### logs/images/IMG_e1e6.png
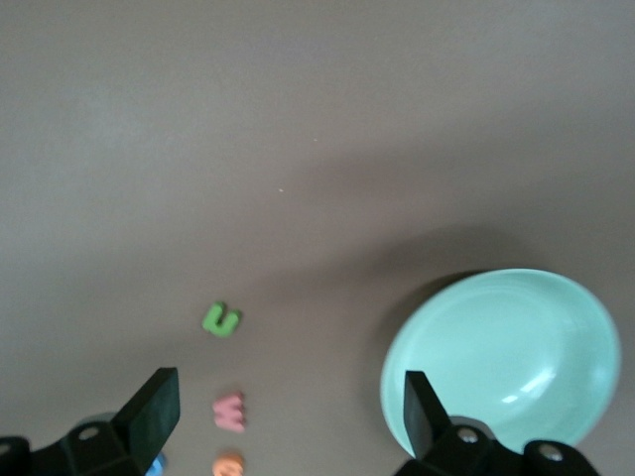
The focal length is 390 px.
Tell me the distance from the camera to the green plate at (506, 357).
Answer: 332mm
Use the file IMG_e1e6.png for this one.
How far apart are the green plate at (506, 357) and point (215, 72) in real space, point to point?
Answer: 329mm
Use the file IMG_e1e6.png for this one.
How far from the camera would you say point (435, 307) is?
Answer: 309mm
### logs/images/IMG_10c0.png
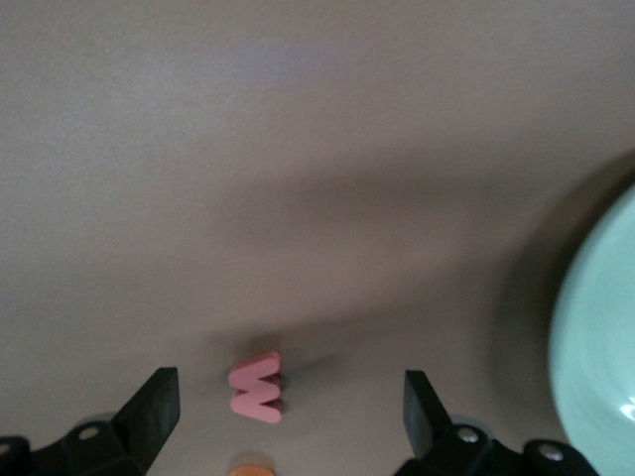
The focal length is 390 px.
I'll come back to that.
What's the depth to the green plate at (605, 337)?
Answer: 185mm
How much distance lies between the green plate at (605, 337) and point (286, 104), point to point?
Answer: 187mm
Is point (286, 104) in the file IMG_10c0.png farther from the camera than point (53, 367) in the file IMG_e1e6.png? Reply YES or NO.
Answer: NO
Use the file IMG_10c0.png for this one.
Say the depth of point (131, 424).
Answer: 113mm
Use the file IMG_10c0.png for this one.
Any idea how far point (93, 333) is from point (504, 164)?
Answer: 207mm
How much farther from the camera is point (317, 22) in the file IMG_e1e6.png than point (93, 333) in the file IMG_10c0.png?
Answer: 81mm
